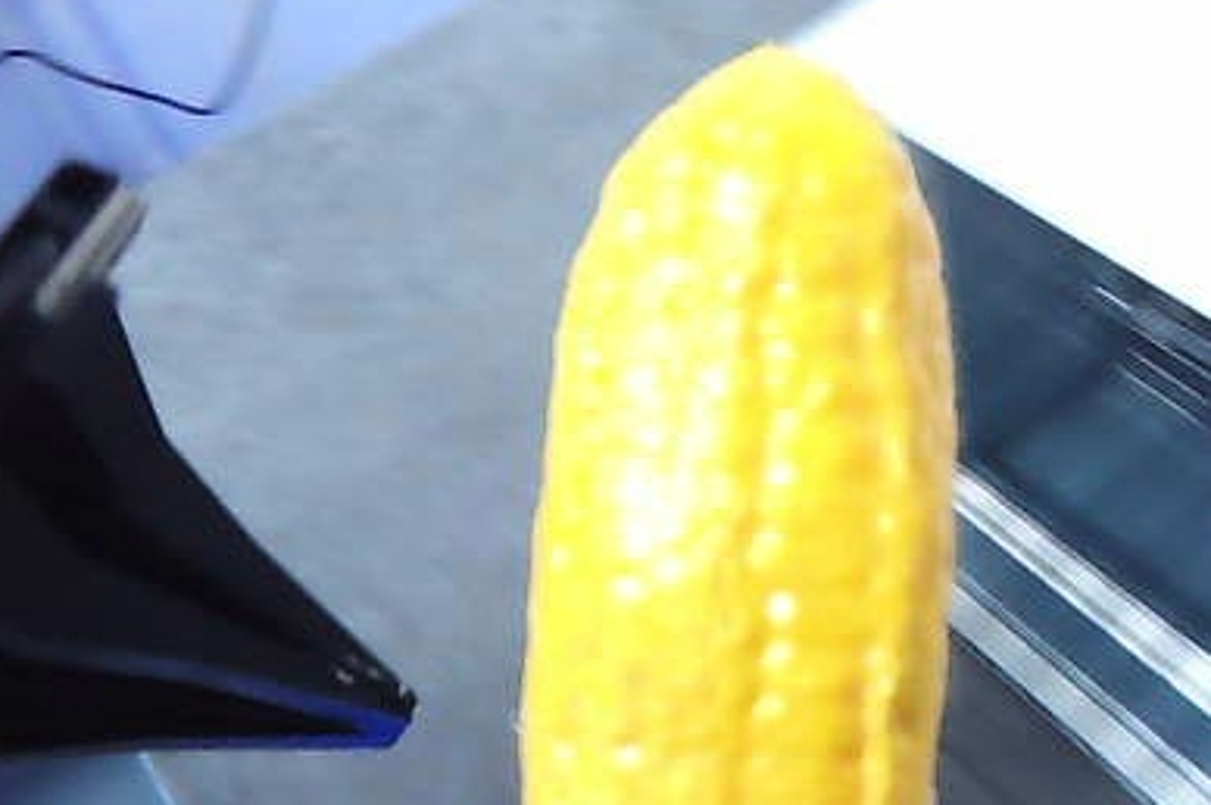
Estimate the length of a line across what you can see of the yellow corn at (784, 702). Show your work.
Real size ≈ 3.1 cm
Endpoints: (521, 701), (940, 703)
Size in pixels = √((940 - 521)² + (703 - 701)²) = 419 px
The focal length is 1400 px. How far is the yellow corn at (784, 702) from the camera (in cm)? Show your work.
Depth = focal length × real size / size in pixels = 1400 × 3.1 / 419 = 10.4 cm
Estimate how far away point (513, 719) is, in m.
0.514
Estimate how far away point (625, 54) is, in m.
0.735
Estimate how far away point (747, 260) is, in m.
0.099
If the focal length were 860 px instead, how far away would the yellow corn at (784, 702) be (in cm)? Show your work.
Depth = focal length × real size / size in pixels = 860 × 3.1 / 419 = 6.4 cm
